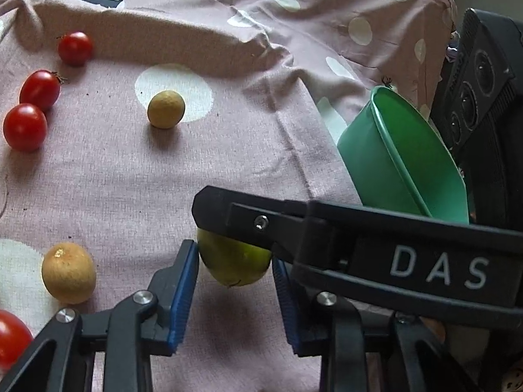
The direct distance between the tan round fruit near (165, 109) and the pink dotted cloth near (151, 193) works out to 6 cm.
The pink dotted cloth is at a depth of 15 cm.
